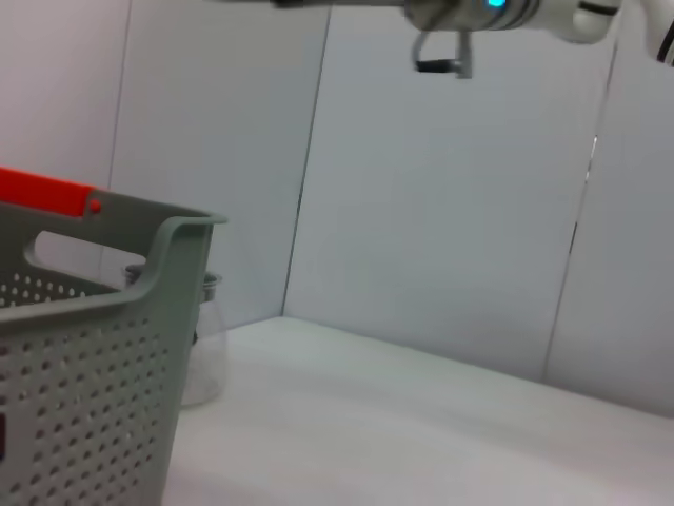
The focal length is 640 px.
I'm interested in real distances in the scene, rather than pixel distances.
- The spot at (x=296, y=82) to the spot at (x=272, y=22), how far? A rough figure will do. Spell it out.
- Ten centimetres.
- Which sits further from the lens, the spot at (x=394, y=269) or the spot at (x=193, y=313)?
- The spot at (x=394, y=269).
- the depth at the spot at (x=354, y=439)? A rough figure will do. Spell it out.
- Fifty-eight centimetres.
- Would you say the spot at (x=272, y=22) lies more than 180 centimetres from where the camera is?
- No.
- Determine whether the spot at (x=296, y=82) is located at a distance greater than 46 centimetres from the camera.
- Yes.
